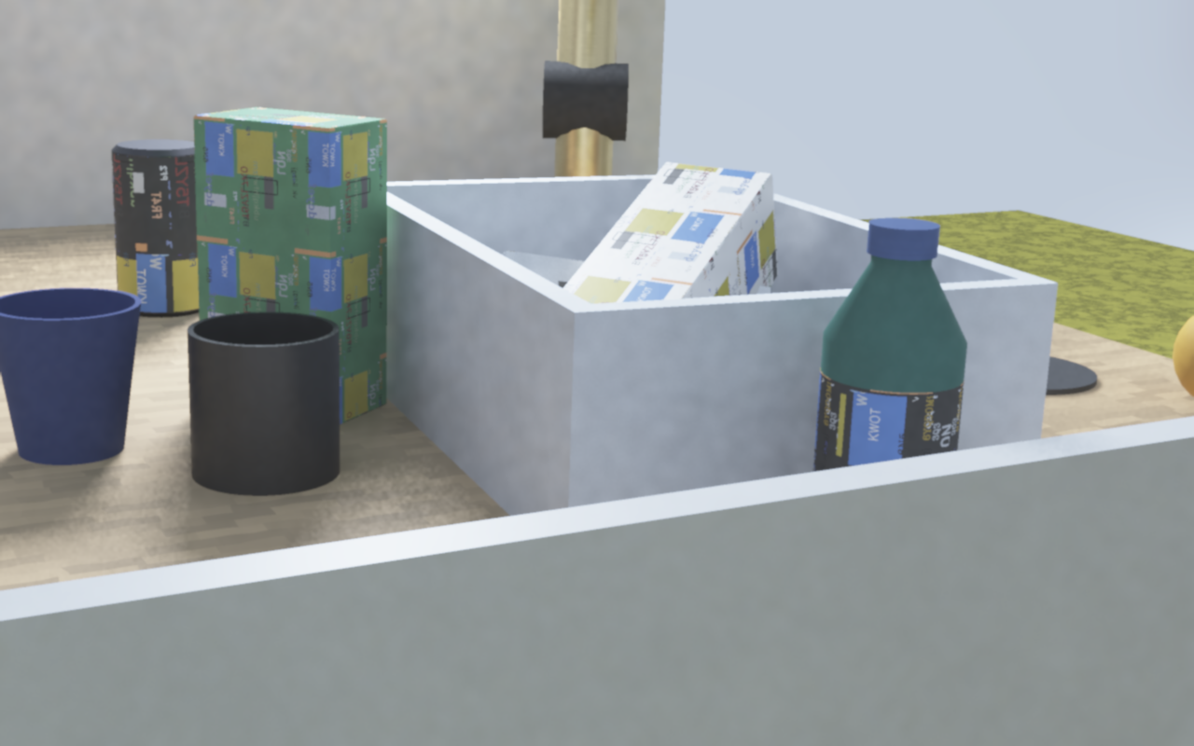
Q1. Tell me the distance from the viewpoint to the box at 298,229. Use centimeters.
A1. About 91.9 centimeters.

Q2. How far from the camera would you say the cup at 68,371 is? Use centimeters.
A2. About 84.2 centimeters.

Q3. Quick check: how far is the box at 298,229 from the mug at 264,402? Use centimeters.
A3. About 14.2 centimeters.

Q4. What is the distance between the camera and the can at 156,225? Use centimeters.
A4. About 116.6 centimeters.

